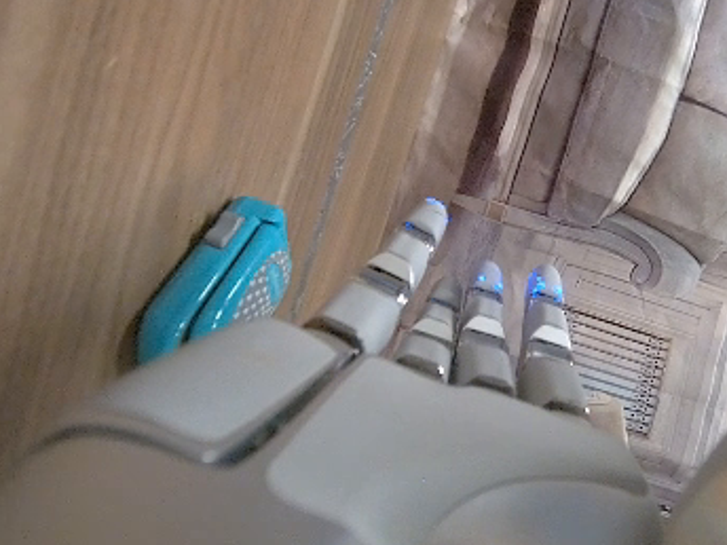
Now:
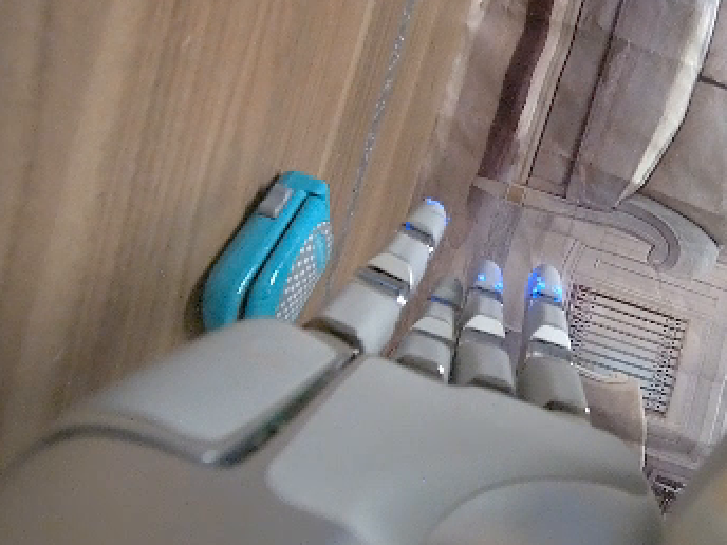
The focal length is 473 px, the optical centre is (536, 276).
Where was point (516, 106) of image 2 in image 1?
[497, 122]
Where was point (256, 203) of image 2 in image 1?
[202, 233]
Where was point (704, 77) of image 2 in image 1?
[686, 96]
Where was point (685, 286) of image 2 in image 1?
[668, 305]
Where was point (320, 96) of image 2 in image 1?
[279, 116]
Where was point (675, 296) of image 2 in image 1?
[658, 315]
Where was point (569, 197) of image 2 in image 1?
[550, 215]
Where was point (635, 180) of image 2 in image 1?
[616, 198]
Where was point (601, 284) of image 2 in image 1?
[583, 302]
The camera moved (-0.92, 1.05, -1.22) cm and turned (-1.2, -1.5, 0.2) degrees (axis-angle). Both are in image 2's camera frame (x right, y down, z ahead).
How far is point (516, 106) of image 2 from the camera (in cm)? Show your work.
Match in image 1: (497, 122)
Lens distortion: small, but non-square pixels can throw off triangulation
Depth by eye ≈ 61.4 cm
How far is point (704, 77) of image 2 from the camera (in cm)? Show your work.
Match in image 1: (686, 96)
Lens distortion: small, but non-square pixels can throw off triangulation
Depth by eye ≈ 60.1 cm
